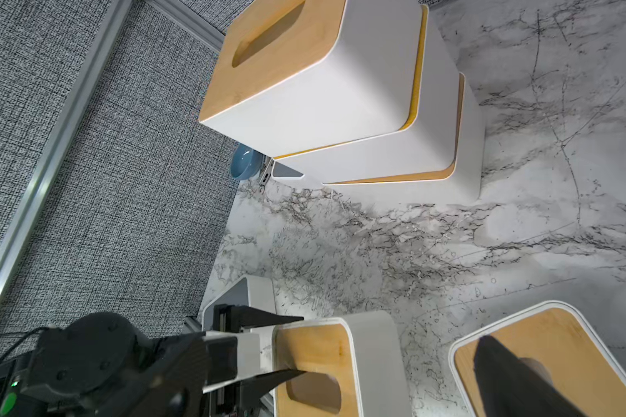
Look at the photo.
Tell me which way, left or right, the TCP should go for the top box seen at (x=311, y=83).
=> left
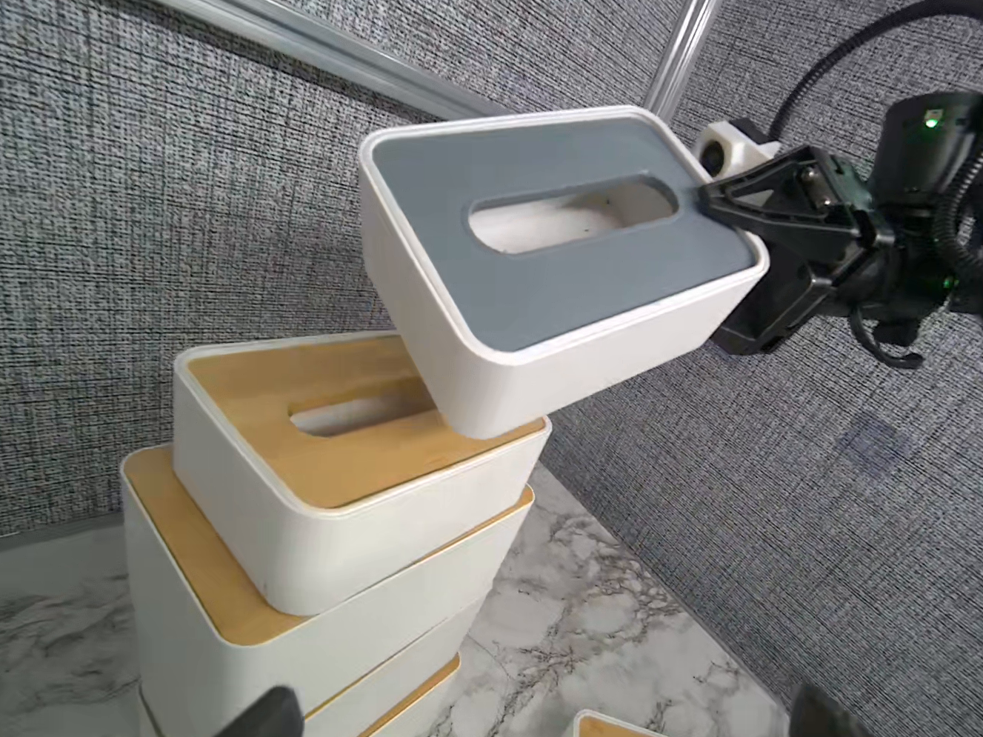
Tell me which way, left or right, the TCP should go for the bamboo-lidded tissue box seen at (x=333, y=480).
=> left
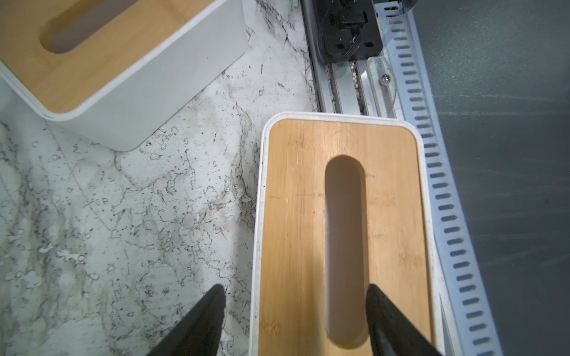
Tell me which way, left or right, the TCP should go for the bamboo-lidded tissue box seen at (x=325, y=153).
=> right
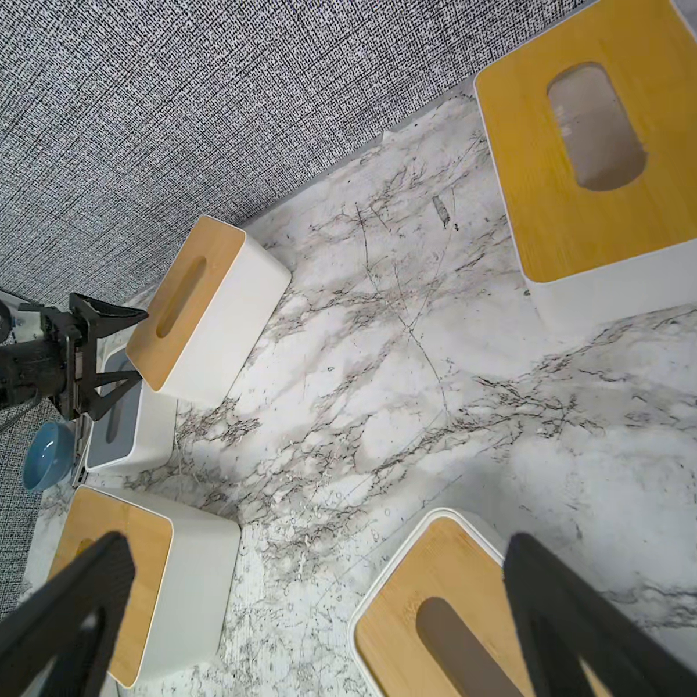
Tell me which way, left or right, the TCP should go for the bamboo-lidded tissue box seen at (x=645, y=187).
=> right
